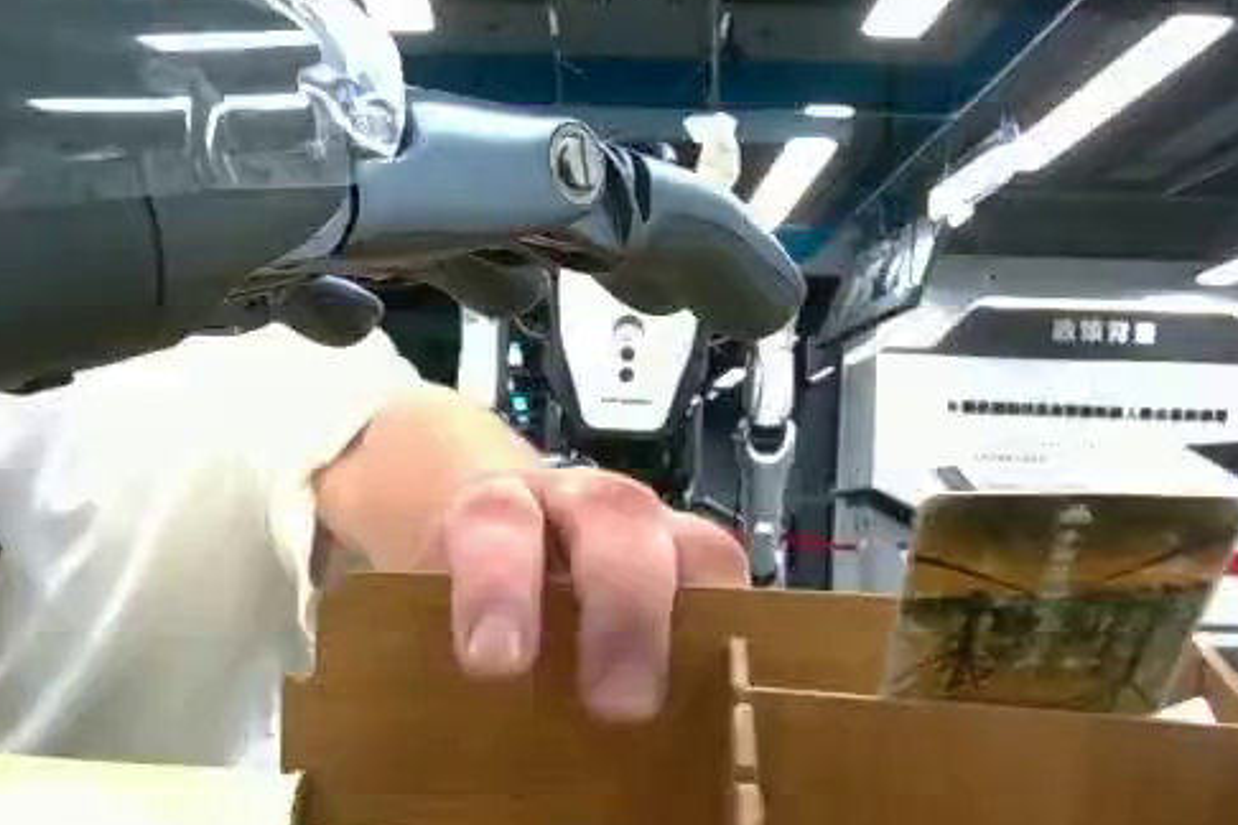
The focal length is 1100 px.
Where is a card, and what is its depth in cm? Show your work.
Pixel: (1063, 581)
Edges: (904, 586), (1206, 607)
Span in the image = √((1206 - 904)² + (607 - 586)²) = 303 px
Actual span ≈ 5.5 cm
Distance from the camera = focal length × actual span / span in the image = 1100 × 5.5 / 303 = 20.0 cm
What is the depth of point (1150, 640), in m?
0.20
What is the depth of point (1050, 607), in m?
0.20
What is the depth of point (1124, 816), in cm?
20.8
